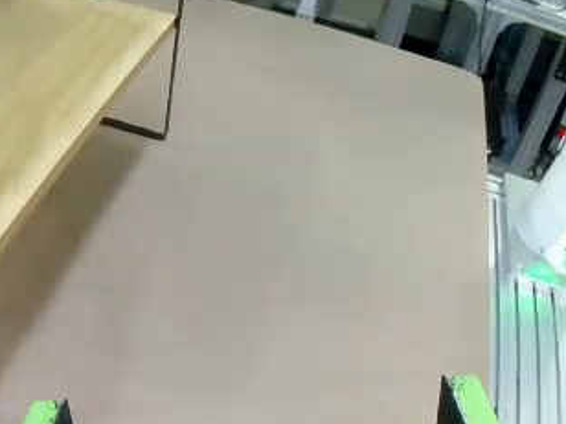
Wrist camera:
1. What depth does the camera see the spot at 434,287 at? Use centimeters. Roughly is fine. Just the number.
68
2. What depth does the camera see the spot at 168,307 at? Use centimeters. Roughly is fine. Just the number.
59
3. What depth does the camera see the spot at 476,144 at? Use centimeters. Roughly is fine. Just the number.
90
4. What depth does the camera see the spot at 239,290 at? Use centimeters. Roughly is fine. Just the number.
62
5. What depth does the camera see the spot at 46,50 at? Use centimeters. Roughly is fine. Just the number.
56
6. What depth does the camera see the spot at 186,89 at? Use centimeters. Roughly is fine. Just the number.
84
